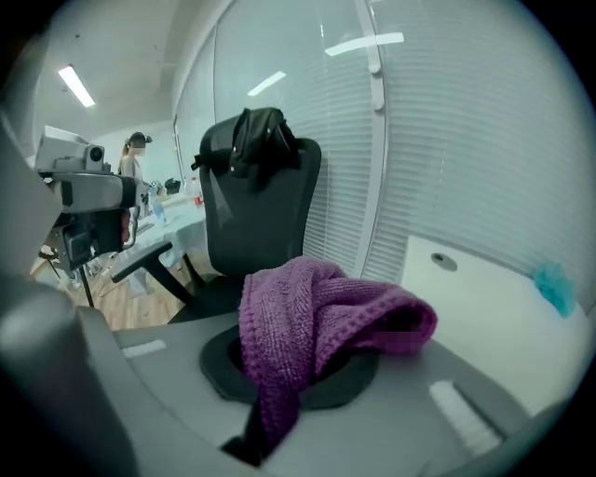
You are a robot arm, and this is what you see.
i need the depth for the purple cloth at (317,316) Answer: 65 millimeters from the camera.
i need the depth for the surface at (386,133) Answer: 293 millimeters from the camera.
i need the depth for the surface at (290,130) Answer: 378 millimeters from the camera.
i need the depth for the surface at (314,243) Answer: 641 millimeters from the camera.
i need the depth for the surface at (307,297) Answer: 67 millimeters from the camera.
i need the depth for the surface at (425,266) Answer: 221 millimeters from the camera.
